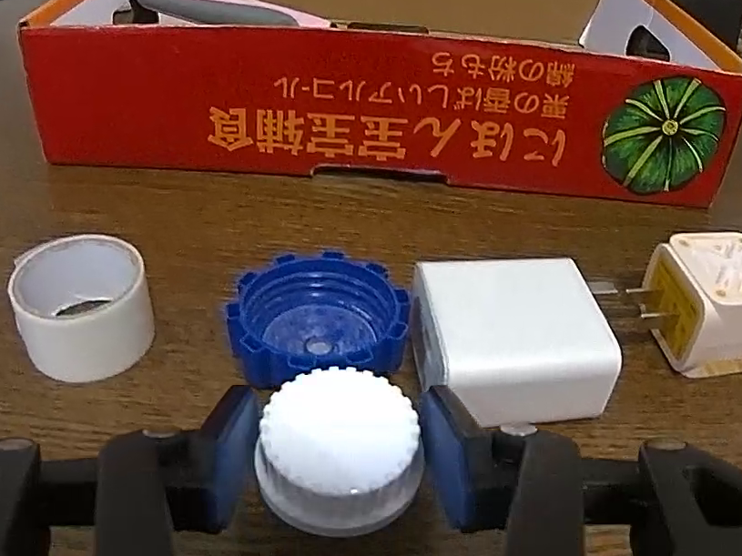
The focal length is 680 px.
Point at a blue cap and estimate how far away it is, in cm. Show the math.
Pixel: (316, 325)
Opposite edges: (226, 327), (409, 306)
Size in the image = sqrt((409 - 226)**2 + (327 - 306)**2) = 184 px
Physical size ~ 5.3 cm
Distance = focal length * physical size / size in the image = 680 * 5.3 / 184 = 19.6 cm
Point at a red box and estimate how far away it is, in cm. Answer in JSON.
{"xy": [346, 120], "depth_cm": 28.0}
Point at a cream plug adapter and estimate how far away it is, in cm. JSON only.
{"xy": [723, 307], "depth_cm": 18.5}
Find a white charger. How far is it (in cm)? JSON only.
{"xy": [513, 343], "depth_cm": 17.5}
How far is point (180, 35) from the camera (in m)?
0.261
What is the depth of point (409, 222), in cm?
27.4
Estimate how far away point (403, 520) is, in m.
0.162
